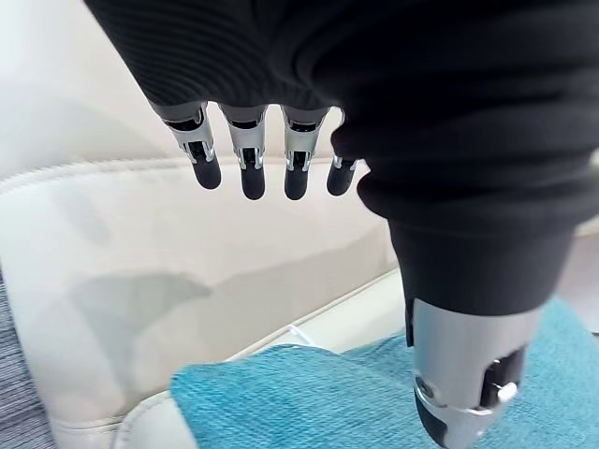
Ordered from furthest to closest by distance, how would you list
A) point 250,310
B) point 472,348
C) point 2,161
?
point 250,310 > point 2,161 > point 472,348

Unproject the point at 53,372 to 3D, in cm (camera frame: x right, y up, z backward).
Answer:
(-17.4, -9.6, -19.3)

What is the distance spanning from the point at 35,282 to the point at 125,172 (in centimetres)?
9.6

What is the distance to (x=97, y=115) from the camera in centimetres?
21.2

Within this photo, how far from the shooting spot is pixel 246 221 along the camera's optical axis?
0.944ft

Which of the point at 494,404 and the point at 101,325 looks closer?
the point at 494,404

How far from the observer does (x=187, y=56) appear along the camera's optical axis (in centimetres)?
6.6

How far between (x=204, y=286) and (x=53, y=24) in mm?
221

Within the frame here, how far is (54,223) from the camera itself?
0.643 feet

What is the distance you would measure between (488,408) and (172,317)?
0.228 metres

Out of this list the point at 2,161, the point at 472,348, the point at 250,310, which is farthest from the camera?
the point at 250,310

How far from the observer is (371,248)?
16.65 inches

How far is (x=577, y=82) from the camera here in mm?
42

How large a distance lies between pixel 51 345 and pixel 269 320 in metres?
0.169

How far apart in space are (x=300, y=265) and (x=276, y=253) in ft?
0.121

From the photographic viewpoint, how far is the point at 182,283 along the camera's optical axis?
0.240 meters

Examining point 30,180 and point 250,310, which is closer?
point 30,180

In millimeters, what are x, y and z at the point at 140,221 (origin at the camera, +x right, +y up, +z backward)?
(-132, 9, -224)

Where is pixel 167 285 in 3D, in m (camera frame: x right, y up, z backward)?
(-0.115, -0.043, -0.232)

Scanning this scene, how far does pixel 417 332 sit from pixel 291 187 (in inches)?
4.96

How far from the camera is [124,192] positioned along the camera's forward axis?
8.63 inches

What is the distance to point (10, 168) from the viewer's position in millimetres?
188

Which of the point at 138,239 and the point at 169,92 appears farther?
the point at 138,239
